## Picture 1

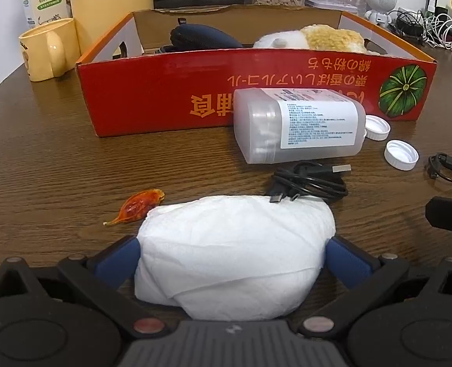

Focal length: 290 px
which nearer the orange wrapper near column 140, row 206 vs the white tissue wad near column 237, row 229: the white tissue wad
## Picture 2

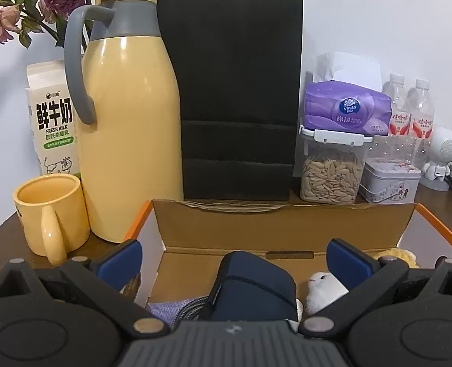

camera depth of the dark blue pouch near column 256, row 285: 0.21 m
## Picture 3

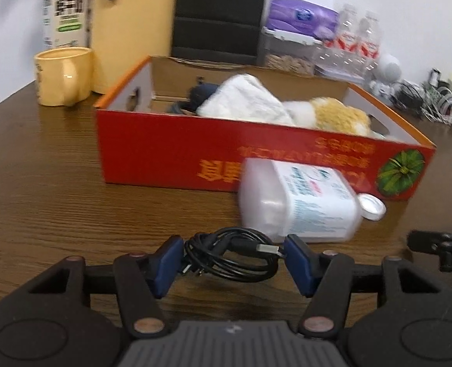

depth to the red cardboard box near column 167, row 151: 0.23 m
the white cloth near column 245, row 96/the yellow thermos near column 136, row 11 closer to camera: the white cloth
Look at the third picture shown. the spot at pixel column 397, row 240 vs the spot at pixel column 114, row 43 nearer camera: the spot at pixel column 397, row 240
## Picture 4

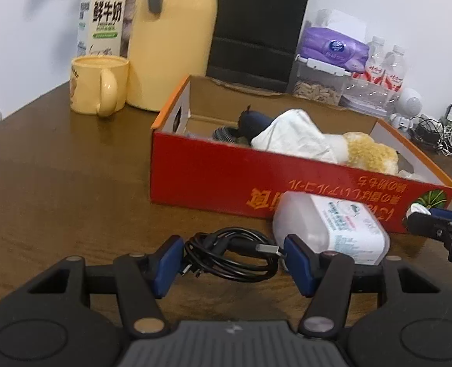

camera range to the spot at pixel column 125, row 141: 0.35 m
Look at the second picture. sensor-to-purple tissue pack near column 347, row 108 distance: 0.39 m
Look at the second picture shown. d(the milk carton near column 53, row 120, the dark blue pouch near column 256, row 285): 0.38 m
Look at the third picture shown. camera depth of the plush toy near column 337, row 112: 0.32 m
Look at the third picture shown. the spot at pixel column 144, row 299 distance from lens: 0.07 m
